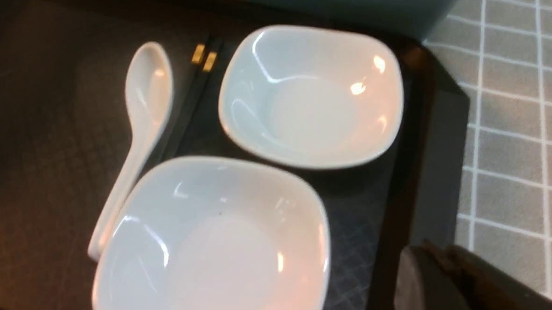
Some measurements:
In this photo, of the square white plate seen at (213, 252) and the white spoon seen at (143, 112), the more distant one is the white spoon.
Between the spot at (117, 10) and the spot at (231, 100), the greater distance from the camera belongs to the spot at (117, 10).
Along the camera's viewing axis, the spot at (176, 183) is 11.0 inches out.
Between the spot at (115, 269) and the spot at (512, 157), the object deeper in the scene is the spot at (512, 157).
By my estimate, the spot at (351, 135) is 12.6 inches from the camera.
The segment joining the white spoon seen at (143, 112) and the spot at (115, 269) has a length of 5.3 inches.
